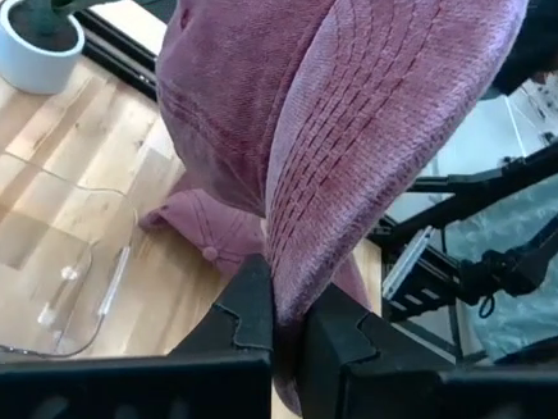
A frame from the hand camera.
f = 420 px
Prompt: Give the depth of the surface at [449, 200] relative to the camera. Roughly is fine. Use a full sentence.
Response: Along the camera's viewing axis, the surface at [449, 200] is 732 millimeters out.

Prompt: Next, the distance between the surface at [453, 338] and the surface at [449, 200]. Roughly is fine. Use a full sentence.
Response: The surface at [449, 200] lies at a distance from the surface at [453, 338] of about 2131 millimeters.

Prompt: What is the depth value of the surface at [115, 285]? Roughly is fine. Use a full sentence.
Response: The surface at [115, 285] lies at roughly 478 millimeters from the camera.

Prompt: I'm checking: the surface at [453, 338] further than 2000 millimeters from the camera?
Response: Yes.

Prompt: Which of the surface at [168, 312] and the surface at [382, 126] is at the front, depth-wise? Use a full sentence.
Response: Weighing the surface at [168, 312] against the surface at [382, 126] for camera distance, the nearer is the surface at [382, 126].

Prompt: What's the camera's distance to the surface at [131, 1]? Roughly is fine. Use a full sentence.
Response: The estimated depth of the surface at [131, 1] from the camera is 710 millimeters.

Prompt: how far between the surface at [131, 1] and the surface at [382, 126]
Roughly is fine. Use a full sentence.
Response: The 3D distance between the surface at [131, 1] and the surface at [382, 126] comes to 770 millimeters.

